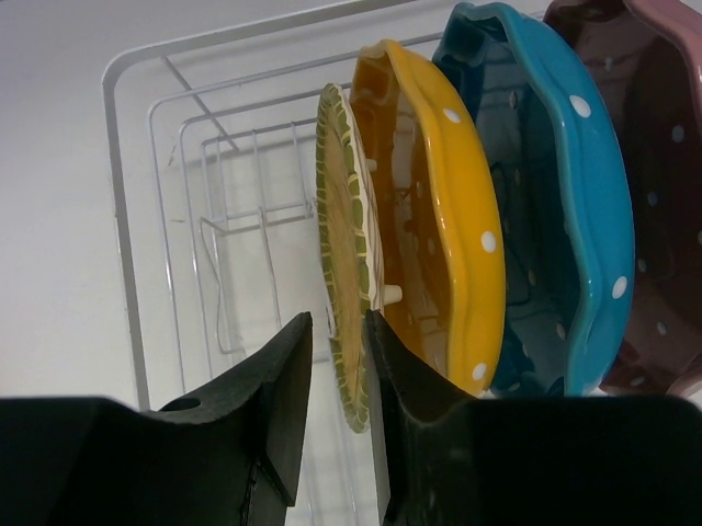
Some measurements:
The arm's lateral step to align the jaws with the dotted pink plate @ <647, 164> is 12.5 centimeters to the right.
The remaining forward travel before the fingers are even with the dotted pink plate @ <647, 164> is 6.2 centimeters.
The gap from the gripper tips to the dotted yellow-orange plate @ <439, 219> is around 4.9 centimeters.
